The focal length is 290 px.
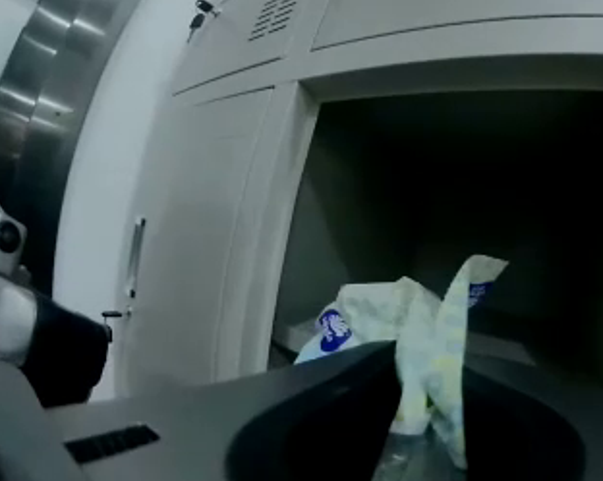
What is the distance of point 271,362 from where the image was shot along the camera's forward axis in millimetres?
261

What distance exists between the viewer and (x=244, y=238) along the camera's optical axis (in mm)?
251

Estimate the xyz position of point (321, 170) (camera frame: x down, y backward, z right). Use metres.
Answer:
(-0.074, -0.312, 0.019)

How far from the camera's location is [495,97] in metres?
0.170

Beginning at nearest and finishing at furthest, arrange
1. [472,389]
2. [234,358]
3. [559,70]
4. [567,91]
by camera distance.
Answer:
1. [472,389]
2. [559,70]
3. [567,91]
4. [234,358]

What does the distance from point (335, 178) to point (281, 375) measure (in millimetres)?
274

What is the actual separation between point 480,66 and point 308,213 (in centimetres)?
21.3

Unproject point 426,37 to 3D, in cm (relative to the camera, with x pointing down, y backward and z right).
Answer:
(-13.7, -15.5, 7.4)

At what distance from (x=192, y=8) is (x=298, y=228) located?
0.491 meters

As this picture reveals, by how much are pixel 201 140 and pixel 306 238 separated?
161mm

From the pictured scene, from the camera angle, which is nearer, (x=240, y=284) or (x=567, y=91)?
(x=567, y=91)

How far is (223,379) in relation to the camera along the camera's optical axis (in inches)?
10.12

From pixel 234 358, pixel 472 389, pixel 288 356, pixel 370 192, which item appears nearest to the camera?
pixel 472 389

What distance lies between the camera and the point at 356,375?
0.286 ft

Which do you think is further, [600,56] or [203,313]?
[203,313]

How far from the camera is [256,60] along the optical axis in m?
0.288

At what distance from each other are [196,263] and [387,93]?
0.233m

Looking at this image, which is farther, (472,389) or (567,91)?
(567,91)

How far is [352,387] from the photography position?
83mm

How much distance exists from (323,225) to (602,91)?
28.9 centimetres

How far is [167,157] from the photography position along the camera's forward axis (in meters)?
0.394

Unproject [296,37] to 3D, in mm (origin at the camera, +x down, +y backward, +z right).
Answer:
(-189, -249, -17)

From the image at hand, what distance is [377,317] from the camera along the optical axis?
0.139 metres
